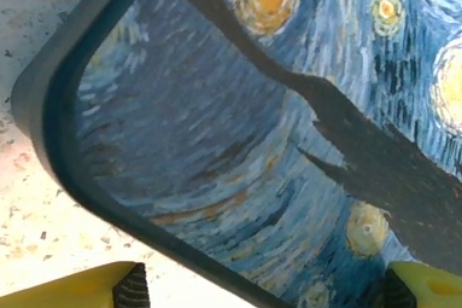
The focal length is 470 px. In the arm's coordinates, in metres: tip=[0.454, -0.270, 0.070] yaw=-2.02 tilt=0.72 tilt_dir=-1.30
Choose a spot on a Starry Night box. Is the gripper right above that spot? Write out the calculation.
Starry Night box: at (340, 67)
Where the gripper would land: (259, 286)
Offset right in the image ≈ 0.008 m
Offset up in the image ≈ 0.043 m
Image right, in the arm's axes = (cos(yaw), sin(yaw)) = (cos(-2.02), sin(-2.02)) = (-0.434, -0.901)
Image up, in the arm's axes = (-sin(yaw), cos(yaw)) = (0.901, -0.434)
Move = offset right × image right + offset up × image up = 0.008 × (-0.434, -0.901) + 0.043 × (0.901, -0.434) = (0.035, -0.026) m
New position = tip + move = (0.454, -0.270) + (0.035, -0.026) = (0.489, -0.296) m
Distance to move = √(0.035² + (-0.026)²) = 0.044 m
Lined up (within 0.02 m)? 0.044 ≥ 0.02, so no
